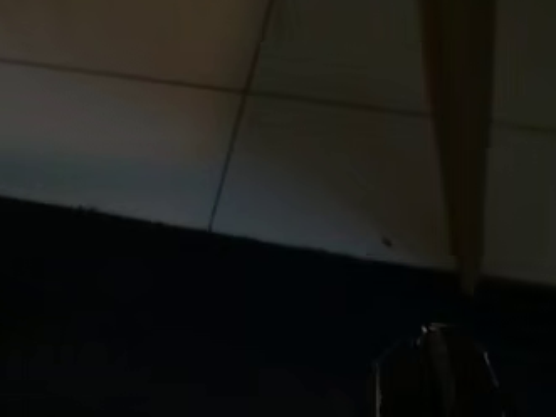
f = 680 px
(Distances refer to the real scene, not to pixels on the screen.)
The spot at 434,353 and the spot at 459,364 are 3 millimetres apart.
The spot at 477,263 and the spot at 276,17 are 279 millimetres apart.
The depth of the spot at 434,353 is 85 millimetres.
Looking at the spot at 477,263 and the spot at 276,17, what sits nearer the lens is the spot at 477,263.
